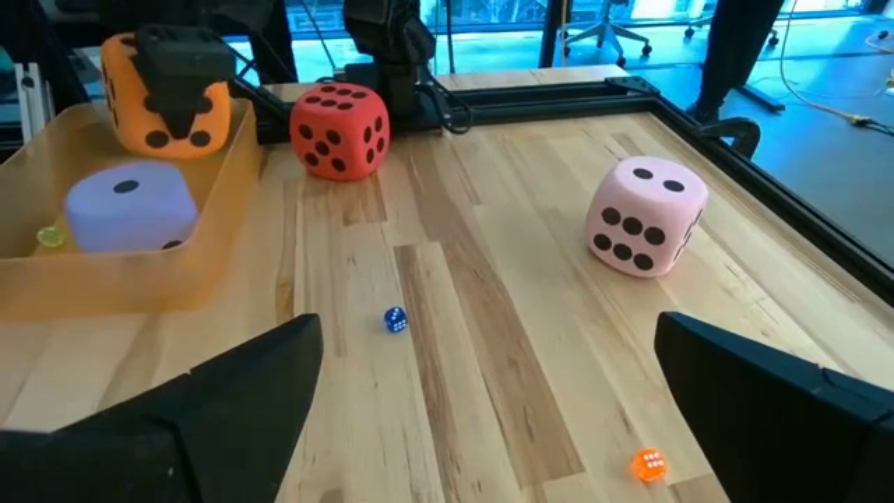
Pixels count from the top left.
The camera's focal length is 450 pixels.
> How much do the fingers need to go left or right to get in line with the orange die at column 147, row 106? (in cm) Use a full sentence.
To line the gripper up with the orange die at column 147, row 106, it needs to move 25.3 cm to the left.
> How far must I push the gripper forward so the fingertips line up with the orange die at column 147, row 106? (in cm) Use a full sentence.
In the gripper's forward direction, the gap from the tips to the orange die at column 147, row 106 measures 26.9 cm.
